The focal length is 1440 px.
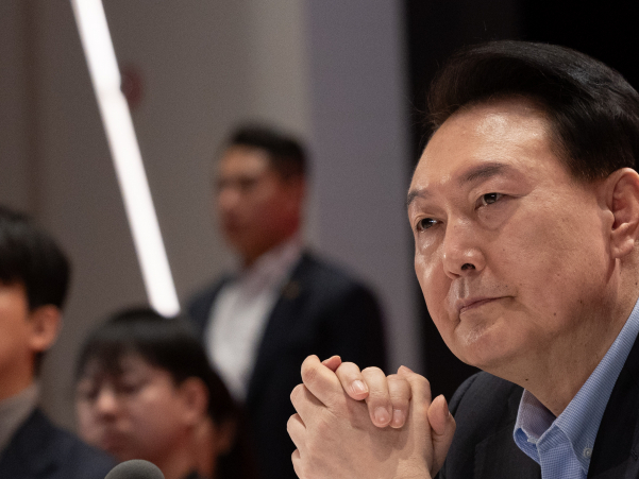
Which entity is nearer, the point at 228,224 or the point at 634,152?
the point at 634,152

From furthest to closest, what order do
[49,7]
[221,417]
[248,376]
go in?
[49,7] > [248,376] > [221,417]

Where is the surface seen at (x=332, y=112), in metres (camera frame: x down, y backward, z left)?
(-0.43, -4.87, -0.04)

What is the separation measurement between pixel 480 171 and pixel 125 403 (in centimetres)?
180

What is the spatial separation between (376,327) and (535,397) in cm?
256

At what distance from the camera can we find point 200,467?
3325 millimetres

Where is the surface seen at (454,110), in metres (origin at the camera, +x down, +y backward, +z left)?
(-0.15, -1.63, -0.15)

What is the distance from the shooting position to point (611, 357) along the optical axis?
1.56m

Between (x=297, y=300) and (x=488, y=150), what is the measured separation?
106 inches

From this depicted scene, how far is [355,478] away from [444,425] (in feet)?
0.41

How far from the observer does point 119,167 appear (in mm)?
5469

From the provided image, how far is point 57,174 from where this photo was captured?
5.73m

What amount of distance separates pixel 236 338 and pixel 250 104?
1.01m

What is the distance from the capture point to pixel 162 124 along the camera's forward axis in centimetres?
535

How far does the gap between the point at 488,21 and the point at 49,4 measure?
206 cm

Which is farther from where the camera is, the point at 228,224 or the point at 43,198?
the point at 43,198

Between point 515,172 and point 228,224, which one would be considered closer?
point 515,172

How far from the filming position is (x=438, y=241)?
1.59 meters

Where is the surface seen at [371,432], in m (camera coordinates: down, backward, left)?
(0.21, -1.54, -0.06)

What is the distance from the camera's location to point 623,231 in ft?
5.16

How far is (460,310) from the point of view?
1.55 meters

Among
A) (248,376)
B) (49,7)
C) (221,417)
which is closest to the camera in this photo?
(221,417)

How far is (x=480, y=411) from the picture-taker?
1764mm
